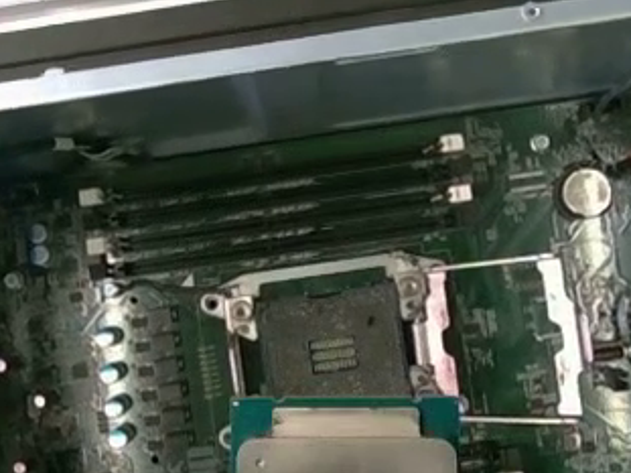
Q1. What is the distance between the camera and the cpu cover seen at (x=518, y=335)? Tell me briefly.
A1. 336 millimeters, roughly.

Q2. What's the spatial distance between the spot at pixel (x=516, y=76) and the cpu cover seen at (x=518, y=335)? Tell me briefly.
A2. About 110 millimeters apart.

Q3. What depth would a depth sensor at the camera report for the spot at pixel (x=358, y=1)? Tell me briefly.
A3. It's roughly 191 millimeters from the lens.

